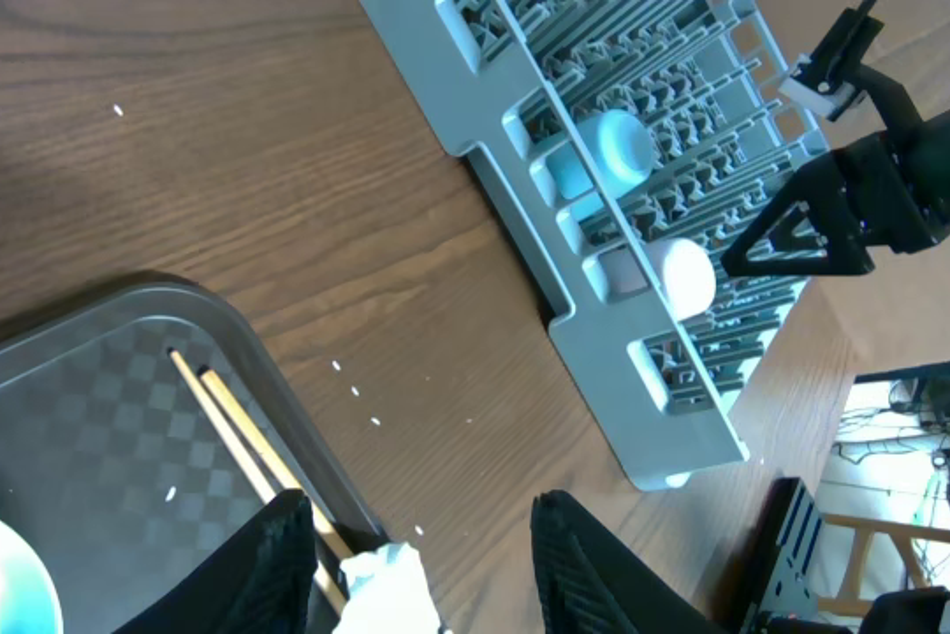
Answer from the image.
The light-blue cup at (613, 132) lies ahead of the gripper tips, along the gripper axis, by 34.8cm.
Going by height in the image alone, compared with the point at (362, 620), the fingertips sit higher.
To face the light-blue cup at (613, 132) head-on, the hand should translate 13.0cm to the right and 1.3cm up.
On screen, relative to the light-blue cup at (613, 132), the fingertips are lower.
